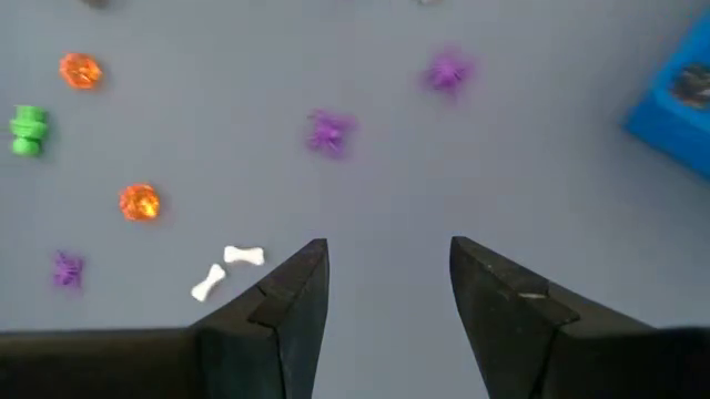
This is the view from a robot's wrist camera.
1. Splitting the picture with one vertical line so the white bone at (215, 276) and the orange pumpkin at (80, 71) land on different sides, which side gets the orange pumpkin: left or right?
left
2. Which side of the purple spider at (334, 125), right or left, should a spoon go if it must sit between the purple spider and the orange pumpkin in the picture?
left
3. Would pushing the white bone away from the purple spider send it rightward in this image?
no
